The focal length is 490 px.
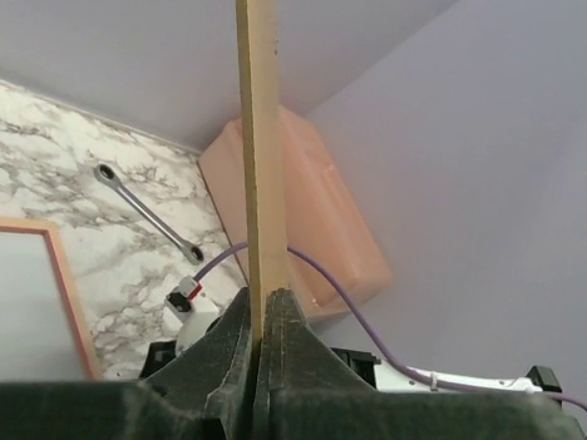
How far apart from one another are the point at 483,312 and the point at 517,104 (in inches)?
15.43

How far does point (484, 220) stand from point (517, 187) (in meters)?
0.082

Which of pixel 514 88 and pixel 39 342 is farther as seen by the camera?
pixel 514 88

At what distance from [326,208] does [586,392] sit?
1.767ft

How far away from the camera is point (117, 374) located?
593 mm

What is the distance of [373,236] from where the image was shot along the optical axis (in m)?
1.037

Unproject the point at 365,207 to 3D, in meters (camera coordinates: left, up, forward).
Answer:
(-0.153, 0.026, 1.051)

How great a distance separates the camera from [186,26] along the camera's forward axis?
0.769 metres

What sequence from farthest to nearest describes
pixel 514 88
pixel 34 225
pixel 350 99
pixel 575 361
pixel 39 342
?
pixel 350 99, pixel 514 88, pixel 575 361, pixel 34 225, pixel 39 342

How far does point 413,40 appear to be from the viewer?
1036mm

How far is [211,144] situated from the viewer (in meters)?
1.018

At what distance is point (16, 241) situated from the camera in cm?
58.0

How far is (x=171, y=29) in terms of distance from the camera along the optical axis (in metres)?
0.762

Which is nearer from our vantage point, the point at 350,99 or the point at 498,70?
the point at 498,70

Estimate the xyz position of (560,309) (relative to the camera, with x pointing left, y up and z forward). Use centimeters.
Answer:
(-46.3, -15.5, 84.7)

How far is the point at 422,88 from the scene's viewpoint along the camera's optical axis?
3.335 feet

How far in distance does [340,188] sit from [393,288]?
0.232 m

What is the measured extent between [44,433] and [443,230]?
984 millimetres

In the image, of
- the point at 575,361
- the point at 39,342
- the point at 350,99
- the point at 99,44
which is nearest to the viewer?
the point at 39,342

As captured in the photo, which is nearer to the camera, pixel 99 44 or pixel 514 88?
pixel 99 44

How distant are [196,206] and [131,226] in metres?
0.201

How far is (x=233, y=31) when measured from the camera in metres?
0.819

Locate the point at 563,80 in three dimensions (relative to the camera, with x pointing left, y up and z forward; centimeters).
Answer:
(-48.2, 24.8, 88.2)
